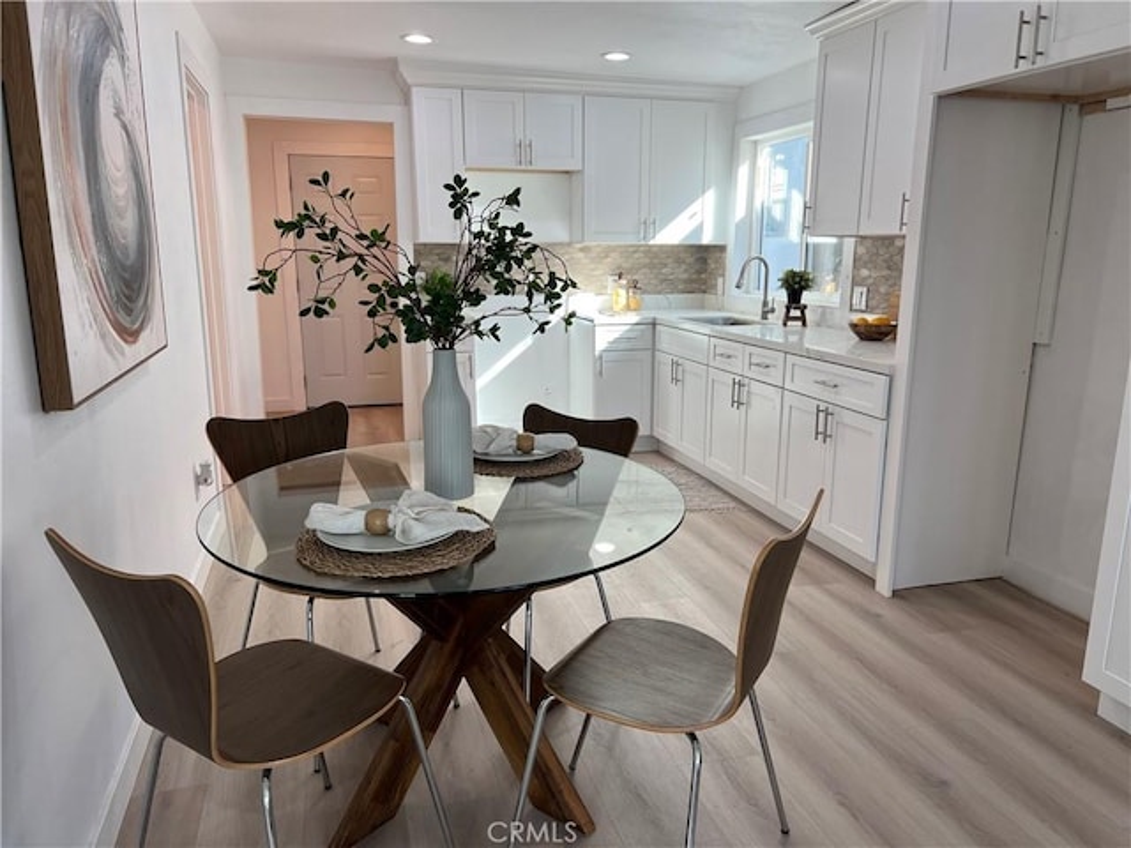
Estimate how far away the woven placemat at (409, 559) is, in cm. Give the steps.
Edge pixels: (296, 555), (493, 547)
Actual size: about 37.4 cm
Apparent size = sqrt((493 - 296)^2 + (555 - 547)^2) = 197 px
Focal length: about 790 px
Depth = focal length * actual size / apparent size = 790 * 37.4 / 197 = 150.0 cm
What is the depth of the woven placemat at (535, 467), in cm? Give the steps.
Edge pixels: (474, 471), (583, 460)
Actual size: about 29.1 cm
Apparent size = sqrt((583 - 474)^2 + (471 - 460)^2) = 110 px
Depth = focal length * actual size / apparent size = 790 * 29.1 / 110 = 209.0 cm
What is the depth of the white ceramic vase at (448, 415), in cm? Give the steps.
Edge pixels: (446, 348), (449, 499)
Actual size: about 35.1 cm
Apparent size = sqrt((449 - 446)^2 + (499 - 348)^2) = 151 px
Depth = focal length * actual size / apparent size = 790 * 35.1 / 151 = 183.6 cm
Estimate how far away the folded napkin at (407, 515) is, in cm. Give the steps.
Edge pixels: (320, 536), (479, 514)
Actual size: about 32.3 cm
Apparent size = sqrt((479 - 320)^2 + (536 - 514)^2) = 161 px
Depth = focal length * actual size / apparent size = 790 * 32.3 / 161 = 158.5 cm
